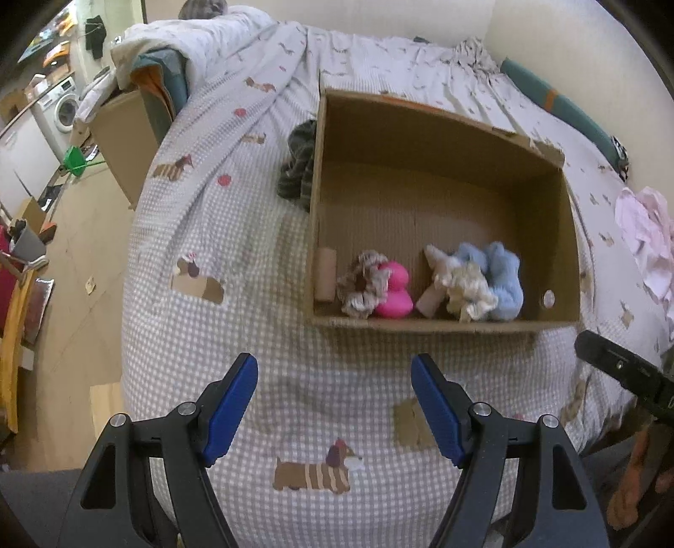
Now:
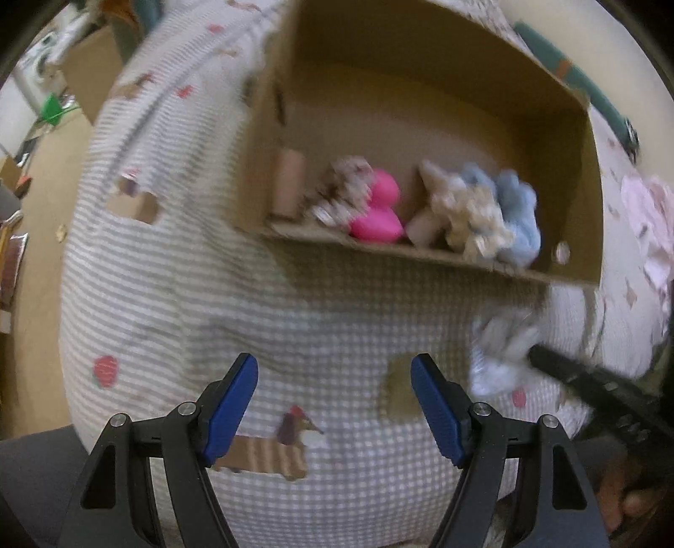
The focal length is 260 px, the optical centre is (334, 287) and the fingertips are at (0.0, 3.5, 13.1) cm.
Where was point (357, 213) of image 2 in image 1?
[381, 300]
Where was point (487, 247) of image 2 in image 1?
[476, 313]
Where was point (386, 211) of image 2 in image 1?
[401, 292]
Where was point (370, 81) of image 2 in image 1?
[382, 176]
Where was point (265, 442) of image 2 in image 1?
[317, 466]
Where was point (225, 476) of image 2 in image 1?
[285, 494]
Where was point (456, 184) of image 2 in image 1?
[452, 263]
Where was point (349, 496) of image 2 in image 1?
[382, 505]
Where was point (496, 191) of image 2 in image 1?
[485, 262]
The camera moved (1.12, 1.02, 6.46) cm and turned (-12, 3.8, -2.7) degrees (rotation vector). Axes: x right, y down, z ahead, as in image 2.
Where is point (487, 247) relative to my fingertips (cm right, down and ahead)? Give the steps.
Match in image 1: (476, 313)
Lens distortion: large, but it mostly cancels out here
Corrected for the turn = (476, 313) rotated by (12, -3.8, 2.7) degrees = (454, 264)
Parallax in x = 454 - 487 = -33 px
Pixels from centre = 454 - 334 = 120 px
Depth = (focal length × move right - pixels from centre × move ahead) / parallax = (260 × 1.12 - 120 × 6.46) / (-33) = (291.2 - 775.2) / (-33) = -484 / (-33) = 14.7 cm
Right of the camera ≈ 10.0 cm
Down from the camera ≈ -2.6 cm
From the fingertips = (right, down, depth) - fingertips = (10.0, -2.6, 14.7) - (0.0, 3.5, 13.1) = (10.0, -6.1, 1.6) cm
Between the fingers? no
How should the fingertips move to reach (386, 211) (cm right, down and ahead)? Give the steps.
Match in image 1: (401, 292)
Lens distortion: too large to triangulate
Estimated depth ≈ 16.8 cm
Right of the camera ≈ 3.5 cm
Down from the camera ≈ -5.1 cm
From the fingertips = (right, down, depth) - fingertips = (3.5, -5.1, 16.8) - (0.0, 3.5, 13.1) = (3.5, -8.6, 3.7) cm
Between the fingers? no
